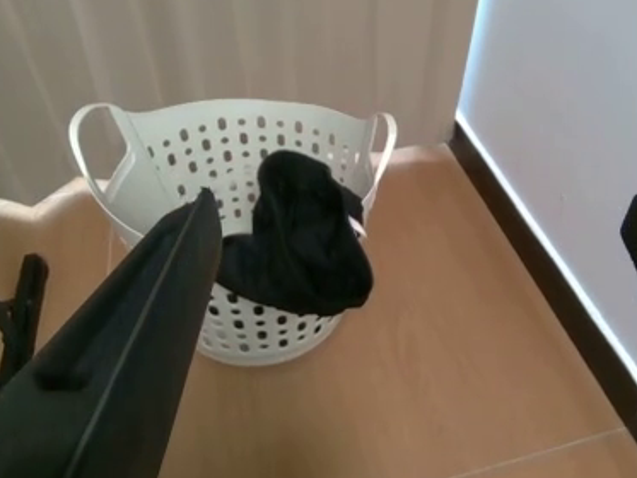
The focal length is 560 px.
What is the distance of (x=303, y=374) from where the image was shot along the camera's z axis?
0.964m

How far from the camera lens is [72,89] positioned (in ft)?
3.644

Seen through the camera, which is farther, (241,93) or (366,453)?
(241,93)

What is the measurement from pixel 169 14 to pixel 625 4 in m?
0.759

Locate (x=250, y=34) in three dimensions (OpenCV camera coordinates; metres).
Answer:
(-0.125, -0.391, 1.090)

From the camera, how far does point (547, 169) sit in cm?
100.1

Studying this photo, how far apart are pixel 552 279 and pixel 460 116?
48.5 cm

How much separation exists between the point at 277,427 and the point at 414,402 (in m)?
0.226

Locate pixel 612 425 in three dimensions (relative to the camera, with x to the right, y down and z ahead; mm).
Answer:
(488, 310, 870)

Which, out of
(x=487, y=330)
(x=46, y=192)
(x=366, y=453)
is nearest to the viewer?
(x=366, y=453)

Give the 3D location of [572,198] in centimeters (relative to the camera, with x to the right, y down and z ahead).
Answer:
(45.2, -7.1, 94.1)

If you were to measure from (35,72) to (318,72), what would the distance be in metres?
0.534

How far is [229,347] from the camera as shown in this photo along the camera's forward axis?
915 millimetres

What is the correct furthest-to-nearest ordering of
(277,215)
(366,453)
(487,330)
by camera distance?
(487,330)
(366,453)
(277,215)

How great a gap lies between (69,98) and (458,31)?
79.6 centimetres

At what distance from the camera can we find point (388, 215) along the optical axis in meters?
1.244

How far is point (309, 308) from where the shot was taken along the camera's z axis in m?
0.671

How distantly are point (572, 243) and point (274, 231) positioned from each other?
57.6cm

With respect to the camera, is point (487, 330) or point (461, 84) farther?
point (461, 84)

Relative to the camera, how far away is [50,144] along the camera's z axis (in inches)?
47.42

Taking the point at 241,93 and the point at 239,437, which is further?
the point at 241,93

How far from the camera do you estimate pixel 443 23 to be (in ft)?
3.757

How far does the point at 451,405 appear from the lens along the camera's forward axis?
35.95 inches
